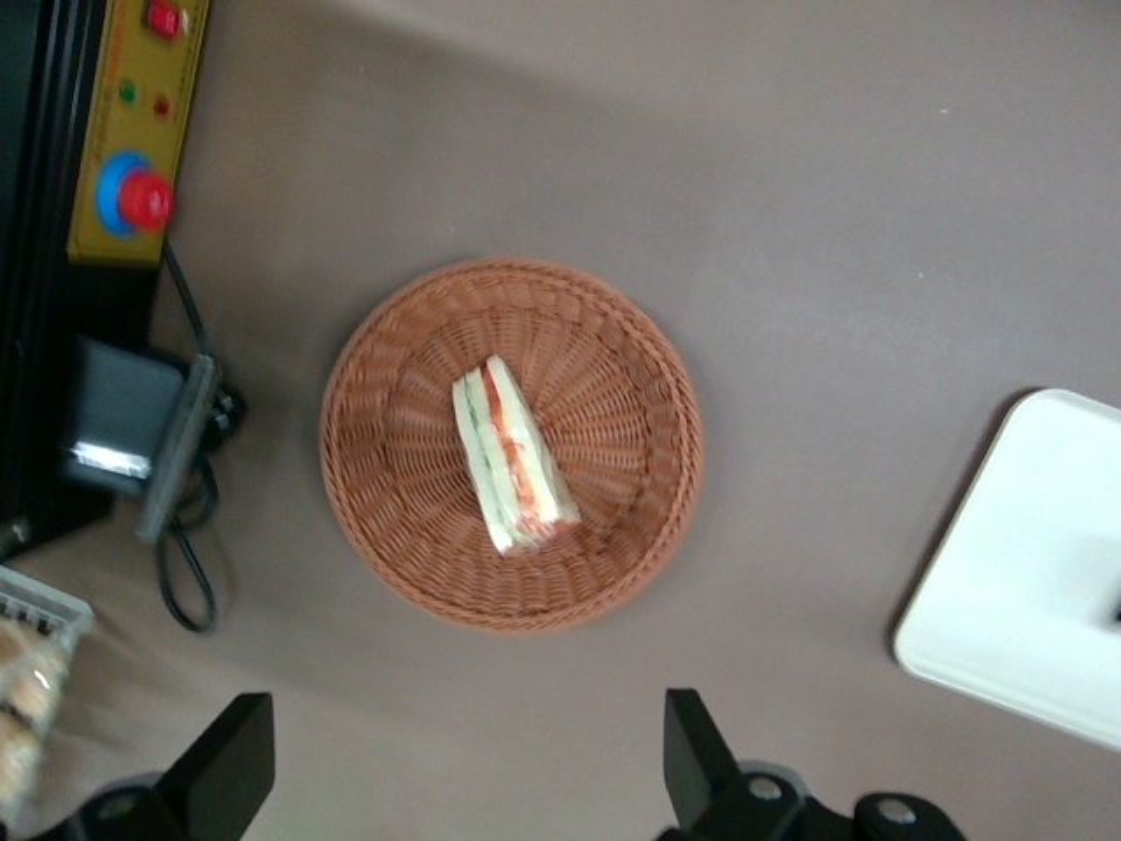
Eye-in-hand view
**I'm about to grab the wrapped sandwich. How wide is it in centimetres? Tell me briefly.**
Looks like 5.7 cm.

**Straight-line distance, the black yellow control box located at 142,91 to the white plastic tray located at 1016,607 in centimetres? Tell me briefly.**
I'd say 79.1 cm.

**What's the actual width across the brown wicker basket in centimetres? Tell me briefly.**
Around 28.9 cm, I'd say.

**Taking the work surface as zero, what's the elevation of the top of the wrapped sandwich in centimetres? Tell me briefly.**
Its top is 13.0 cm up.

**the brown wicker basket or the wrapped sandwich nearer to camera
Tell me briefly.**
The wrapped sandwich is nearer the lens.

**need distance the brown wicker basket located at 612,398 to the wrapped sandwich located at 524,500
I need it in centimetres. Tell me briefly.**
Looks like 13.2 cm.

